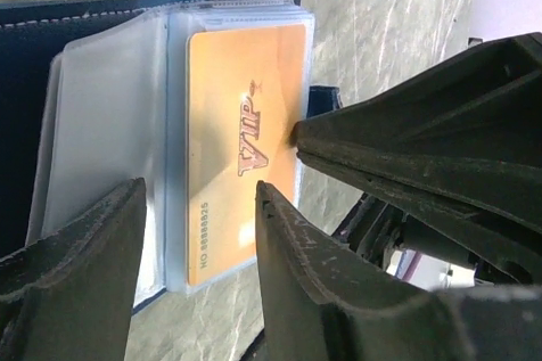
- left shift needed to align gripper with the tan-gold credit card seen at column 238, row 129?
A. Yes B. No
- B
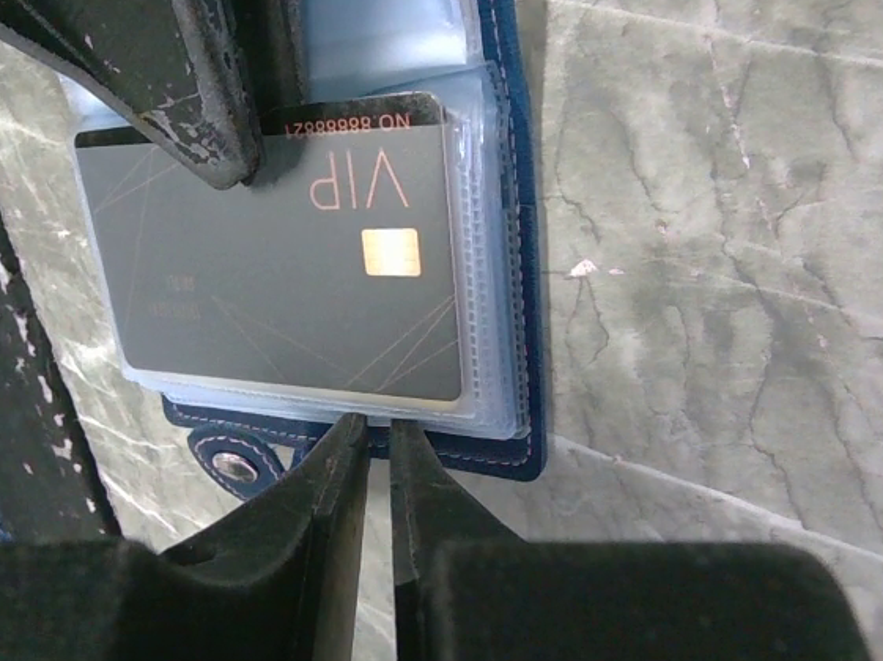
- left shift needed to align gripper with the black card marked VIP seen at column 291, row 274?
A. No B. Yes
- B
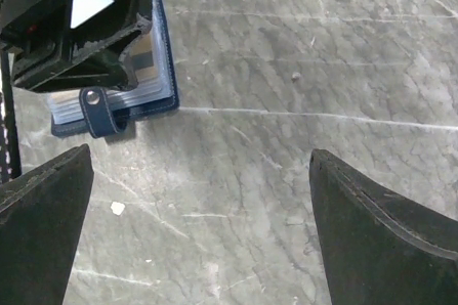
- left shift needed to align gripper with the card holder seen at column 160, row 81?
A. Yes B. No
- A
